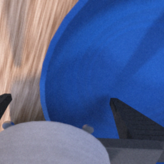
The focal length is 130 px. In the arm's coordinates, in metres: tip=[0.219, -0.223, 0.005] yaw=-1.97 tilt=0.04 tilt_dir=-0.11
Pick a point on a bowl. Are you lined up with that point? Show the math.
Bowl: pixel (115, 65)
Going straight down, the gripper lands at: (62, 91)
Error right in the image ≈ 0.042 m
Error up in the image ≈ 0.029 m
Image right, in the arm's axes = (cos(yaw), sin(yaw)) = (cos(-1.97), sin(-1.97)) = (-0.389, -0.921)
Image up, in the arm's axes = (-sin(yaw), cos(yaw)) = (0.921, -0.389)
Move = error right × image right + error up × image up = 0.042 × (-0.389, -0.921) + 0.029 × (0.921, -0.389) = (0.010, -0.050) m
Target = tip + move = (0.219, -0.223) + (0.010, -0.050) = (0.229, -0.273) m
Distance to move = √(0.010² + (-0.050)²) = 0.051 m
Lined up (within 0.02 m)? 0.051 ≥ 0.02, so no
